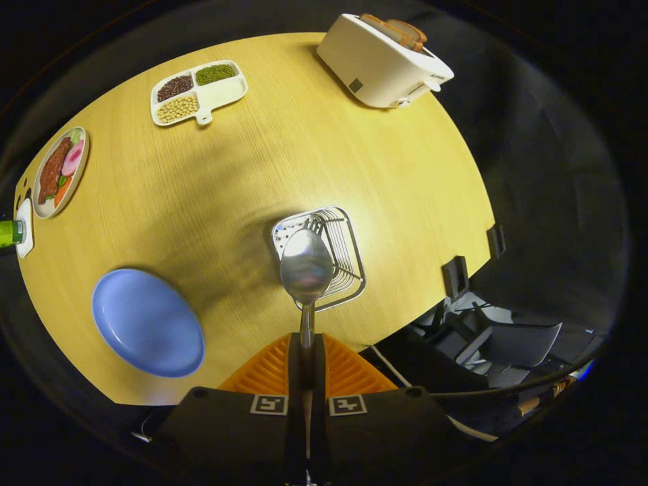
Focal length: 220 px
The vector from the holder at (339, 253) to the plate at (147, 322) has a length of 31.5 cm.
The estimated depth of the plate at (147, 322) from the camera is 23.0 cm.
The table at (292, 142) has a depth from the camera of 28.3 cm.
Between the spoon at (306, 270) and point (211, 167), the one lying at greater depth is point (211, 167).
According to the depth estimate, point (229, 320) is 27.4 cm from the camera.
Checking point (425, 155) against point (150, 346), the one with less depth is point (150, 346).
